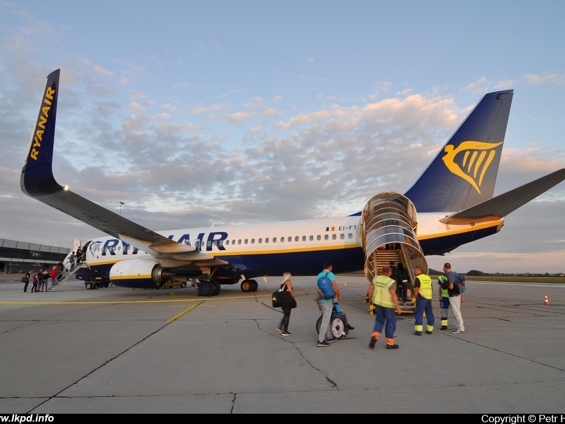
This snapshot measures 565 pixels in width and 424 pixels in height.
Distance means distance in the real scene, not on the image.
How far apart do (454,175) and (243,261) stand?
10.9m

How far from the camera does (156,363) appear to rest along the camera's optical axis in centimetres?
567

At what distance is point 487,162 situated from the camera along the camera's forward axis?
13.8 metres

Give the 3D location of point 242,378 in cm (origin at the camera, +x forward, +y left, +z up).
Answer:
(480, 55, -230)

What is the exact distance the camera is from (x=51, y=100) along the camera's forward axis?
10984 millimetres

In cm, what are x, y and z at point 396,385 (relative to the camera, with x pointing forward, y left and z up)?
(440, -146, -223)

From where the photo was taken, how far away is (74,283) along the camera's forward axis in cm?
3684

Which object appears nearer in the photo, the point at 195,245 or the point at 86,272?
the point at 195,245

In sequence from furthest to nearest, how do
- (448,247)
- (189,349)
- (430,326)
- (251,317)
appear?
(448,247), (251,317), (430,326), (189,349)

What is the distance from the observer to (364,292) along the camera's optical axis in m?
21.5

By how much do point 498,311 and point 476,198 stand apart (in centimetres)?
467

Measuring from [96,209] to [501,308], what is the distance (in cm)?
1593

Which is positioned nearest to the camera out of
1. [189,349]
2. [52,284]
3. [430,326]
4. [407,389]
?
[407,389]

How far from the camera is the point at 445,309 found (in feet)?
28.7

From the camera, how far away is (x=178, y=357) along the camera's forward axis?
6.04 metres

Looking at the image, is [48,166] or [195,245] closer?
[48,166]

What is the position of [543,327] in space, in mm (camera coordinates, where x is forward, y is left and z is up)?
(8457, -6510, -2880)

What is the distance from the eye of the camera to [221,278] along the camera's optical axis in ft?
62.8

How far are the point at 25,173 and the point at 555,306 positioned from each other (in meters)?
19.7

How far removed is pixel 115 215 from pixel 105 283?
16083mm

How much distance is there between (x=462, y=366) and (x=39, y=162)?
12.6 metres

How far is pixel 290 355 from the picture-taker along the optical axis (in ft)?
20.0
